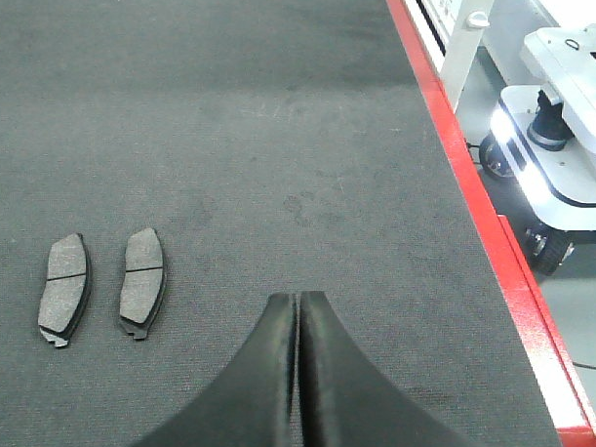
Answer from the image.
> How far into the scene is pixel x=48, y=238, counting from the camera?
That's 0.472 metres.
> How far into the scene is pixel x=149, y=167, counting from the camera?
That's 0.543 metres.
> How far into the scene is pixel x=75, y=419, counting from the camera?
That's 0.365 metres.
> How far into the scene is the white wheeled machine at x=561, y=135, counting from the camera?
That's 1.288 metres.
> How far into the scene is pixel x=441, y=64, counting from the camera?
That's 0.700 metres.
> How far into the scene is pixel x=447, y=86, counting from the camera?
That's 0.676 metres.
